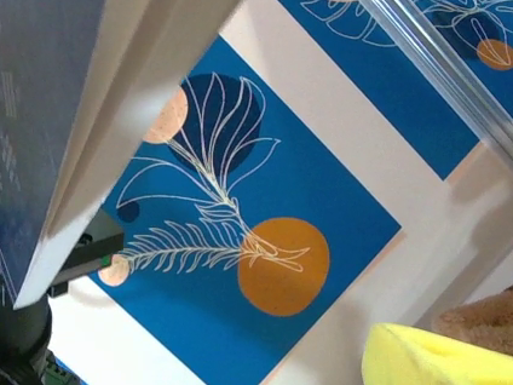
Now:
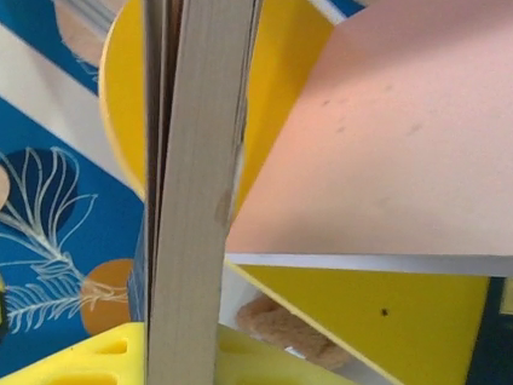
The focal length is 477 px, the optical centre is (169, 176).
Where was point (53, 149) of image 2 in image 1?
[242, 79]
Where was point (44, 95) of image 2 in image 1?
[242, 15]
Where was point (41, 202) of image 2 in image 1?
[218, 137]
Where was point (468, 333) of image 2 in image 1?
out of view
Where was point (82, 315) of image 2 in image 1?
[239, 270]
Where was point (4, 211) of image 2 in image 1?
[177, 138]
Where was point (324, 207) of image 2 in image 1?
out of view
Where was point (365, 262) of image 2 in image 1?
out of view
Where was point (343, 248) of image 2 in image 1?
out of view
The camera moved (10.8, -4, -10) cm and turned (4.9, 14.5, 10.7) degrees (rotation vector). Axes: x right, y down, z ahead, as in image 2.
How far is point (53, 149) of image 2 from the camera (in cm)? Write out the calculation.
Same point in image 1: (242, 79)
Lens distortion: small
With the camera's turn undone = (242, 79) rotated by (-4.9, -14.5, -10.7) degrees = (106, 121)
Shift in x = 106 - 53 = 53 px
Pixels from centre = 106 - 169 = -63 px
Depth = (focal length * move right - pixels from centre * move ahead) / shift = (477 * 10.8 - (-63) * (-10)) / 53 = (5151.6 - 630) / 53 = 4521.6 / 53 = 85.3 cm
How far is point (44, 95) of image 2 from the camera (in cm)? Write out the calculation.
Same point in image 1: (242, 15)
Lens distortion: small
With the camera's turn undone = (242, 15) rotated by (-4.9, -14.5, -10.7) degrees = (94, 60)
Shift in x = 94 - 44 = 50 px
Pixels from centre = 94 - 169 = -75 px
Depth = (focal length * move right - pixels from centre * move ahead) / shift = (477 * 10.8 - (-75) * (-10)) / 50 = (5151.6 - 750) / 50 = 4401.6 / 50 = 88.0 cm
